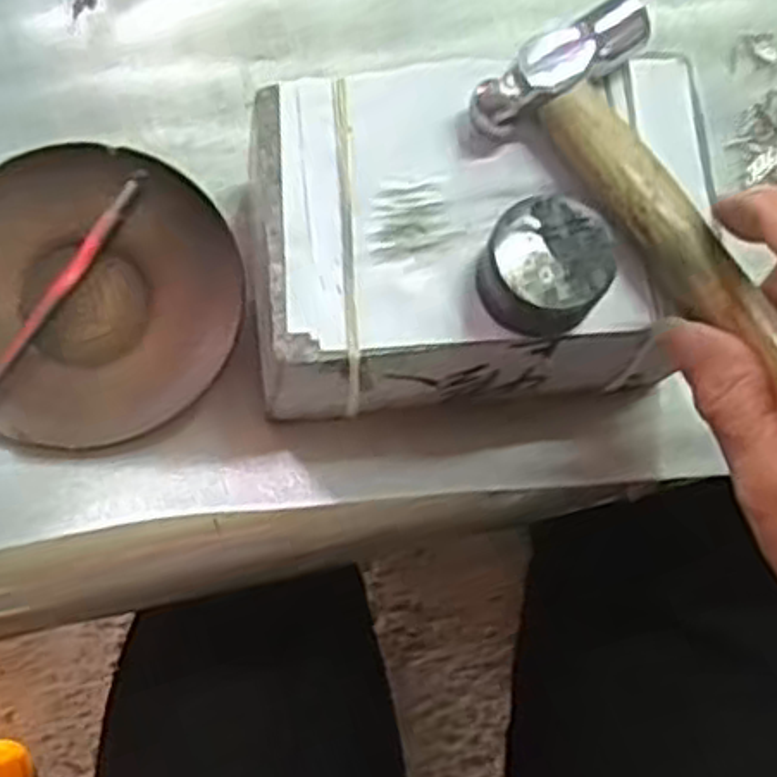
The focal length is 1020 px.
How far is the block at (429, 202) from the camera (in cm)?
35.0
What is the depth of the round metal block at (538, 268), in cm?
31.0
